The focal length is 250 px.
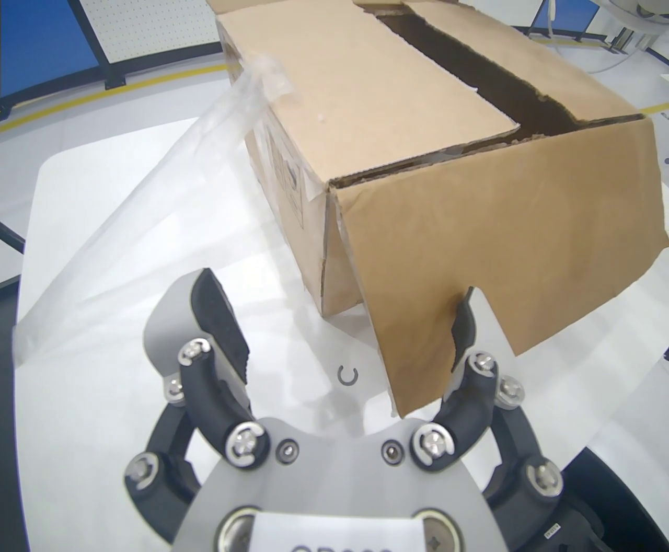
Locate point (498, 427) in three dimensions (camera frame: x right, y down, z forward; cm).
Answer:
(5.1, 4.9, 7.8)

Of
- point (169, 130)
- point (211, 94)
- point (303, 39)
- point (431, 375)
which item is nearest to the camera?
point (431, 375)

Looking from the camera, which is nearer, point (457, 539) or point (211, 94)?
point (457, 539)

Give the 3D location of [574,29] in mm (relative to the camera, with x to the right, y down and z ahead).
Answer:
(3187, -3373, 2831)

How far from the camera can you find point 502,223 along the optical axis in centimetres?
13.0

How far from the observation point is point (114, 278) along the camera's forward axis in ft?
0.806

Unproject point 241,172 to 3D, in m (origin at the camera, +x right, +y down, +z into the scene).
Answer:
(-0.133, -0.140, 0.329)

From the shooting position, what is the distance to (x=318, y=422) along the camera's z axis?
7.95 inches

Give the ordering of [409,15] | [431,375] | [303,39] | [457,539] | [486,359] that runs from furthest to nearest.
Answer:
[409,15], [303,39], [431,375], [486,359], [457,539]

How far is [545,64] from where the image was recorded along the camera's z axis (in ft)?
0.636

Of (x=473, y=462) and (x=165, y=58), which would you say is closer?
(x=473, y=462)

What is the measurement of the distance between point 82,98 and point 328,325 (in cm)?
240.7

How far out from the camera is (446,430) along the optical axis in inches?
2.36

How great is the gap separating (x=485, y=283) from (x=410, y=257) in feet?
0.167

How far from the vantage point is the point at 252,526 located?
0.161 feet

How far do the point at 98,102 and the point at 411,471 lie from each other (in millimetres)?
2385

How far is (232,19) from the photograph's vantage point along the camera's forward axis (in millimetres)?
185

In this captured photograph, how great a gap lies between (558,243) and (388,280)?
11.9 cm

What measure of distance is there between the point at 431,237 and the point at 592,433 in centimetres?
26.3

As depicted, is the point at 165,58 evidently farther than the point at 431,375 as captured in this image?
Yes

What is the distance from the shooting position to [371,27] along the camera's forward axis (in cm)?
18.1

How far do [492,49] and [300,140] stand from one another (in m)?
0.208

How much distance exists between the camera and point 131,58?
151.8 cm
